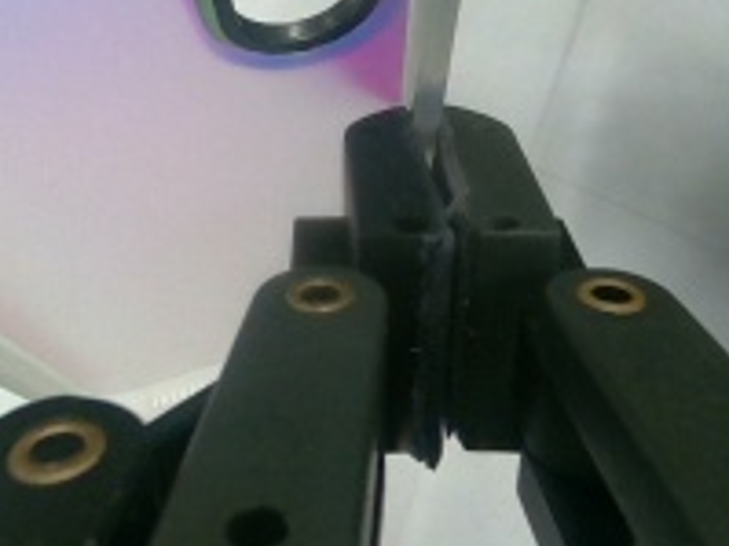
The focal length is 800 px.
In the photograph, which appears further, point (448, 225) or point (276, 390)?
point (448, 225)

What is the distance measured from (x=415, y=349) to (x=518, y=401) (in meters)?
0.013

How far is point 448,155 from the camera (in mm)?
108

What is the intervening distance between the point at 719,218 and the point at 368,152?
0.299 meters

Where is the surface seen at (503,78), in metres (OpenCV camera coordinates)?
(0.067, -0.094, 0.380)

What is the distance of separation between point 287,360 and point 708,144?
1.198ft

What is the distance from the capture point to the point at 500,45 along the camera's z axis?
39.2 cm

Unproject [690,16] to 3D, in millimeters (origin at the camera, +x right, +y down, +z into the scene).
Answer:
(183, -144, 439)

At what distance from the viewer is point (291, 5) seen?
0.376 meters

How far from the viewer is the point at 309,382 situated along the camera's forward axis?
0.227 feet

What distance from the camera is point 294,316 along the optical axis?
0.255 ft

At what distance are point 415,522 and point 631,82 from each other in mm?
255

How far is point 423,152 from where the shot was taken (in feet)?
0.363

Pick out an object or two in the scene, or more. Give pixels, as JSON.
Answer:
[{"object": "phone case", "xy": [12, 119]}]

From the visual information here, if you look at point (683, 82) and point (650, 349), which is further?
point (683, 82)

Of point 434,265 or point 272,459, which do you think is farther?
point 434,265

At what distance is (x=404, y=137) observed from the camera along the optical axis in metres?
0.111

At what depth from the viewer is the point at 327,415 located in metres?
0.066
